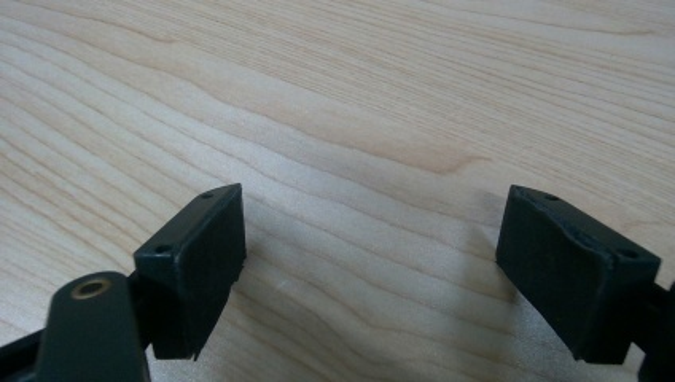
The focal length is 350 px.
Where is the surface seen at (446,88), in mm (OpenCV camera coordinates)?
(43, -40, 136)

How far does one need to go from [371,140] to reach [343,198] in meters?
0.025

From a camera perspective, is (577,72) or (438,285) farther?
(577,72)

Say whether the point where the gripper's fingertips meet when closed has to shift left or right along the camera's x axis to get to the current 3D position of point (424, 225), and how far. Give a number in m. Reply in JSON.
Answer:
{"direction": "right", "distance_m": 0.019}

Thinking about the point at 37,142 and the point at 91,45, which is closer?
the point at 37,142

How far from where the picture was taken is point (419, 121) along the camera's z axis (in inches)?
5.05

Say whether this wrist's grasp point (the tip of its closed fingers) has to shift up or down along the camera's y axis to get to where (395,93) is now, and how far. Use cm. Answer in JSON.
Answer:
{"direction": "up", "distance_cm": 4.5}

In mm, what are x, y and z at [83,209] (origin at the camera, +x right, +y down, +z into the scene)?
(-84, 6, 114)

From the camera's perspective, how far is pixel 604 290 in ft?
0.192

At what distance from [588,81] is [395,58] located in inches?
3.03

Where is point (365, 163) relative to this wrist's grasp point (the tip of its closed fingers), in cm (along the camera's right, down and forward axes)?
(0.1, -1.6, 0.8)

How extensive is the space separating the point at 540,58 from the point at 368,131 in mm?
82

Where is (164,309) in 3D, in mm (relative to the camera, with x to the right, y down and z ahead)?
(-32, 22, 64)

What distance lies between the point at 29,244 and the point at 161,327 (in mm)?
78

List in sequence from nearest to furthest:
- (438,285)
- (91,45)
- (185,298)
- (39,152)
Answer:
(185,298)
(438,285)
(39,152)
(91,45)

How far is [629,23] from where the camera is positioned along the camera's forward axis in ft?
0.501

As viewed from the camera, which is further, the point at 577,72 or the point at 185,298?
the point at 577,72

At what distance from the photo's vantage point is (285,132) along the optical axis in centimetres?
12.7

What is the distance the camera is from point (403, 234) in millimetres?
108

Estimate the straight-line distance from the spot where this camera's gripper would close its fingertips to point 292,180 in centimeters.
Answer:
2.7

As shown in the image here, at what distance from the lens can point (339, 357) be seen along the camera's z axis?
9.3cm

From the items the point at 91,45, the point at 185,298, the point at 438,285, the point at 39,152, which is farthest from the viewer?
the point at 91,45

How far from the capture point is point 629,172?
4.62 inches

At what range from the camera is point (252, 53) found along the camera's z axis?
0.146 metres

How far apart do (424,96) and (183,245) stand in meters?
0.105

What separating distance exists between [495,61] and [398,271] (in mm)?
99

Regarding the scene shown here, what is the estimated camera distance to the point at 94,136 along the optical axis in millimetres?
127
